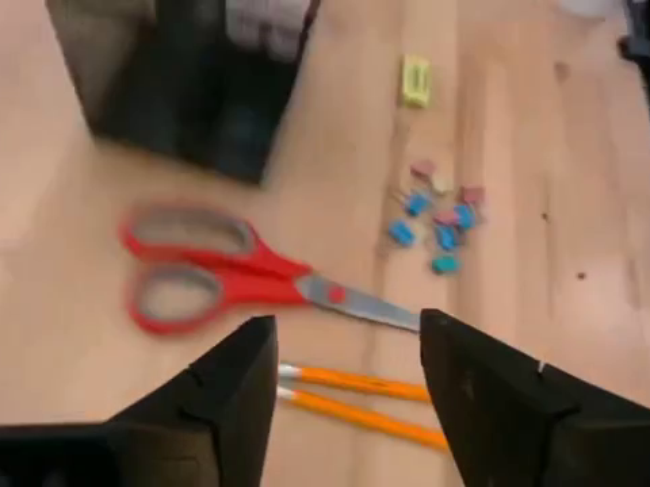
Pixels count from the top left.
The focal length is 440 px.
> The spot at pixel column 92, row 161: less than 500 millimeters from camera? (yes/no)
yes
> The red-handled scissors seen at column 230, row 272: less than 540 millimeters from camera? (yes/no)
yes
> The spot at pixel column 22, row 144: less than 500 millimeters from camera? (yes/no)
yes
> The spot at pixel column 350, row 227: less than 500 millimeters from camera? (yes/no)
yes
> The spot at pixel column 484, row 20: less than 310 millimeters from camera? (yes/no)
no
